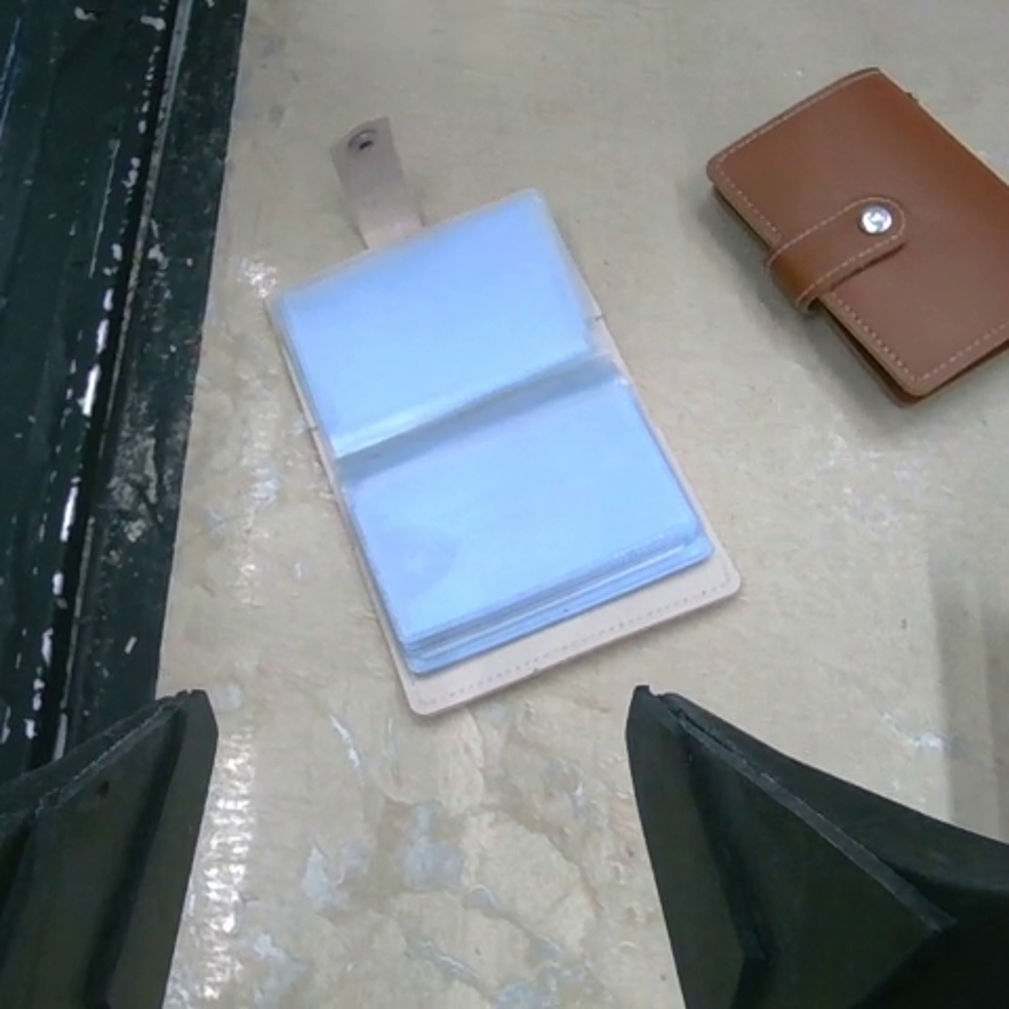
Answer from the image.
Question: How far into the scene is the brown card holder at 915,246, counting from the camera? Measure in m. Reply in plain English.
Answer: The photo places the brown card holder at 915,246 at a depth of 0.279m.

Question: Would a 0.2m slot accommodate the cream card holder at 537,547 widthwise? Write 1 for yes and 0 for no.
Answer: 1

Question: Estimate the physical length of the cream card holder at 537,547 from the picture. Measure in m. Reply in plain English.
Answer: The real-world length of the cream card holder at 537,547 comes to approximately 0.184m.

